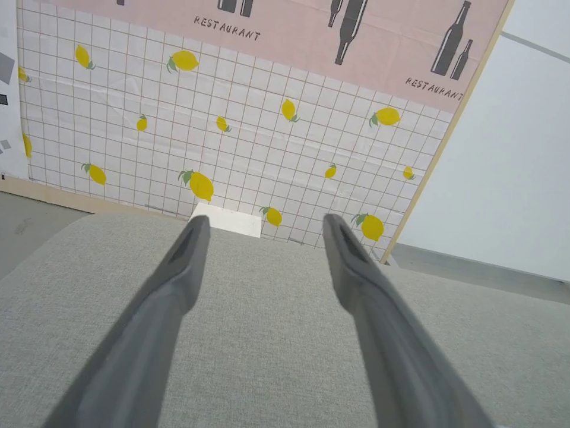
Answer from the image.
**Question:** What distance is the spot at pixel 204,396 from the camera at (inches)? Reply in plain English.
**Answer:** The spot at pixel 204,396 has a depth from the camera of 8.3 in.

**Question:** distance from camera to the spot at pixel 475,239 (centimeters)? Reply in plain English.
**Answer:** In this image, the depth of the spot at pixel 475,239 is roughly 118.3 cm.

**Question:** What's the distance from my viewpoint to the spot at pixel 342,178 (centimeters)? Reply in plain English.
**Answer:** The spot at pixel 342,178 lies at roughly 86.5 cm from the camera.

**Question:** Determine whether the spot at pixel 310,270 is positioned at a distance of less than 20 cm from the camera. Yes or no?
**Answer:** No.

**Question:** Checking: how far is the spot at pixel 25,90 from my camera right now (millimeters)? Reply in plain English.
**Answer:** The range from the camera to the spot at pixel 25,90 is 695 mm.

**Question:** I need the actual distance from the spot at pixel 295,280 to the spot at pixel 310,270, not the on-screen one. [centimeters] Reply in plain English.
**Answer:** The vector from the spot at pixel 295,280 to the spot at pixel 310,270 has a length of 3.9 cm.

